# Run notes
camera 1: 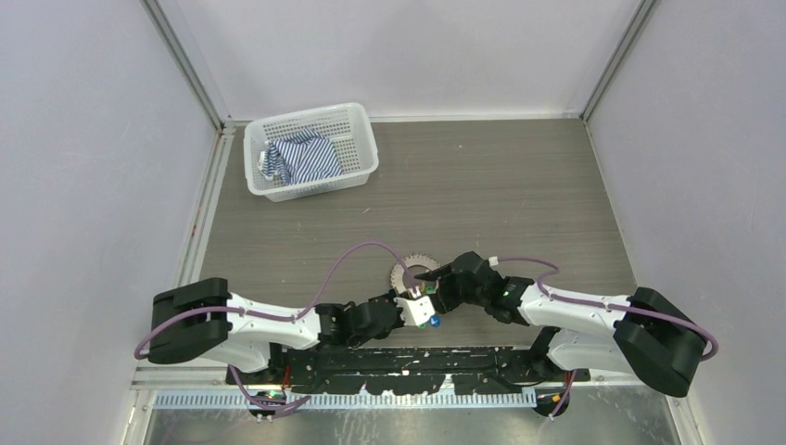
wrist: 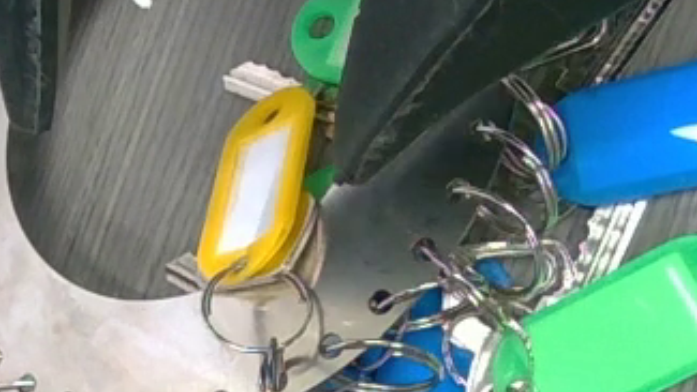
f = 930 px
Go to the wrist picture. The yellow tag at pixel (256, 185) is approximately 0.019 metres in width.
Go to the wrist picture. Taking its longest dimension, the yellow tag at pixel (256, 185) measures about 0.039 metres.
